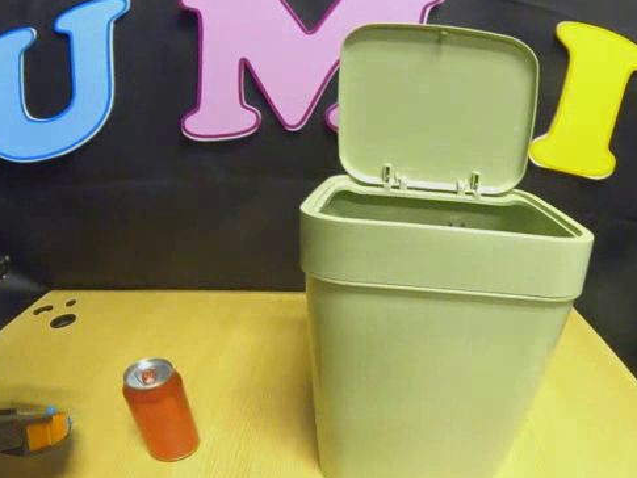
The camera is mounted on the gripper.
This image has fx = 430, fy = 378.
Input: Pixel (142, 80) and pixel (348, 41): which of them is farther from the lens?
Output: Pixel (142, 80).
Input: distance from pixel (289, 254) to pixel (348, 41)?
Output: Roughly 0.422 m.
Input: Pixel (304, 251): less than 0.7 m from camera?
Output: Yes.
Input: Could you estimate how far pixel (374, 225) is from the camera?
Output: Roughly 0.246 m.
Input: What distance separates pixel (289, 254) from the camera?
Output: Roughly 0.706 m.
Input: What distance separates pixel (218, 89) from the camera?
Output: Roughly 0.555 m.
